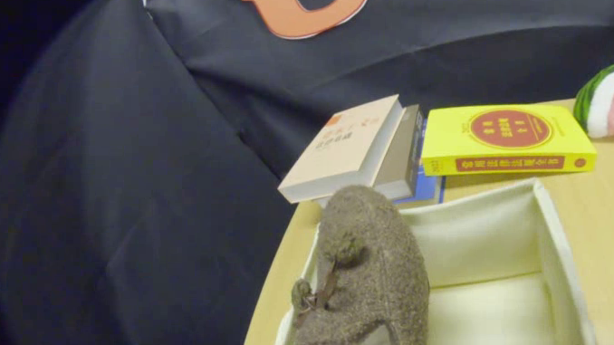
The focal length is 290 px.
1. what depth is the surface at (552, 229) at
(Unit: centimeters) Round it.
12 centimeters.
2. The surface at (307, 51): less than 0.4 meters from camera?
No.
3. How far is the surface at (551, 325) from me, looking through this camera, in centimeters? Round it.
15 centimeters.
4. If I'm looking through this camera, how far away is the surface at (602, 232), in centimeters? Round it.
19 centimeters.
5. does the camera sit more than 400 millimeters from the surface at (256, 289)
Yes.
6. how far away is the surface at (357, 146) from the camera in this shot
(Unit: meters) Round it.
0.45 meters.
